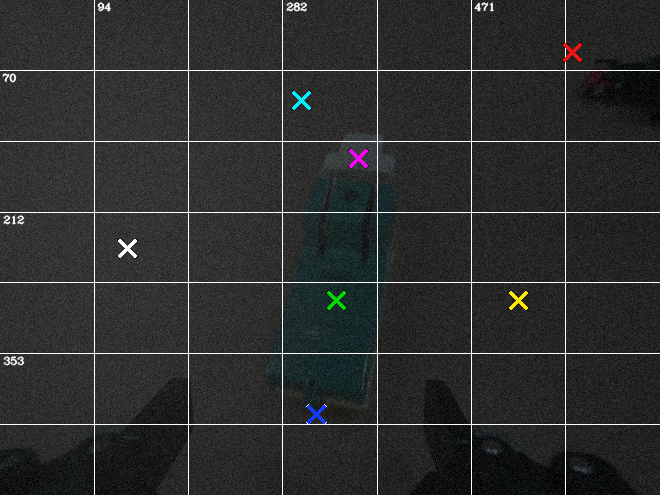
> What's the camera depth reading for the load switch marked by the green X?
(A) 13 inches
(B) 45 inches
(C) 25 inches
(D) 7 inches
D
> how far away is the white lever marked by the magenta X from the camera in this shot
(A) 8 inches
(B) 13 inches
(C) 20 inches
A
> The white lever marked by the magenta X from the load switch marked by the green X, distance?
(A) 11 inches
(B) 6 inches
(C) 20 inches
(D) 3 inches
D
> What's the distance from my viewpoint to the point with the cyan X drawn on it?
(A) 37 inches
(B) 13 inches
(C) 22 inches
B
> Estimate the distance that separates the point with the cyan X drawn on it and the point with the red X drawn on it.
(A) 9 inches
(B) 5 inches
A
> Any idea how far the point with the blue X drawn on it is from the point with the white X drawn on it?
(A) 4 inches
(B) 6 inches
B
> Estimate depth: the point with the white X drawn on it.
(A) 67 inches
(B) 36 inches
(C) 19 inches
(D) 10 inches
D
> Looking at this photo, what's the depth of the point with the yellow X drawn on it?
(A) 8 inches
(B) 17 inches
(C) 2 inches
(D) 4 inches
A
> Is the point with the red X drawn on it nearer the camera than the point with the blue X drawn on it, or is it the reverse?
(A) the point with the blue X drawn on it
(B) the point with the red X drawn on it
A
